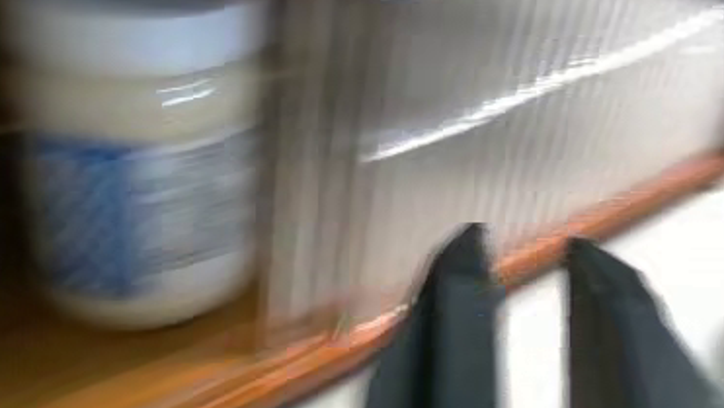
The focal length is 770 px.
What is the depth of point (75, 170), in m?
0.203
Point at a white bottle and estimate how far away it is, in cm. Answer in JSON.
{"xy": [137, 40], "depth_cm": 18.3}
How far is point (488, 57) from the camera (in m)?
0.227
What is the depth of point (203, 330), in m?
0.240
